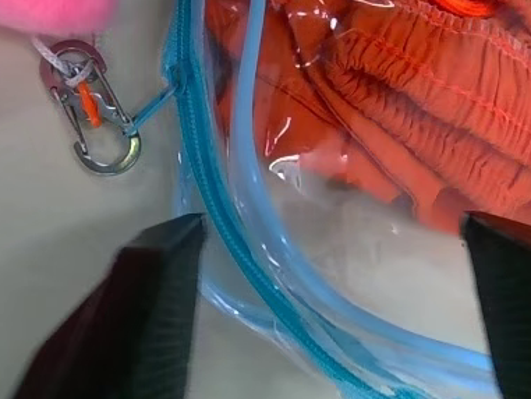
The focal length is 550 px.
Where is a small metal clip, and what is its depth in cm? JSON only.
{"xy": [88, 106], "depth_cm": 12.5}
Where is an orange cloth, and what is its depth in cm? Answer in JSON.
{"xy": [484, 27], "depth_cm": 13.9}
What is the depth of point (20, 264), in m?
0.12
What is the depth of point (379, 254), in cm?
15.6
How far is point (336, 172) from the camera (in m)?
0.14
